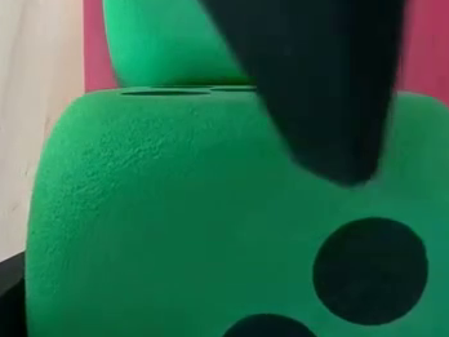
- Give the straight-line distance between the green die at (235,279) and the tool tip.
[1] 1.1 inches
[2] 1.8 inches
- 2
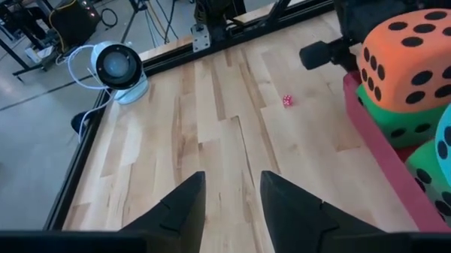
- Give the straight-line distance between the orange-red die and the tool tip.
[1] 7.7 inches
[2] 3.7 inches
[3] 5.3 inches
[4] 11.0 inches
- 1
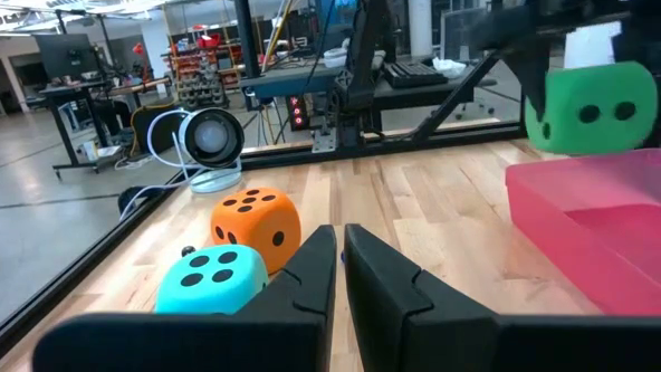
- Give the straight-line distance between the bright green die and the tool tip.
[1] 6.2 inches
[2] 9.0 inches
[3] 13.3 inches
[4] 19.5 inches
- 3
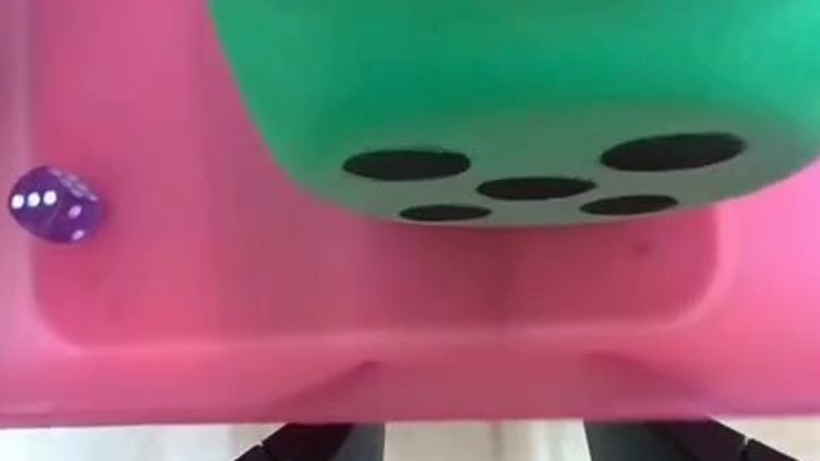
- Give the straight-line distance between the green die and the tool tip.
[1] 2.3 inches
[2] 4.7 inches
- 1
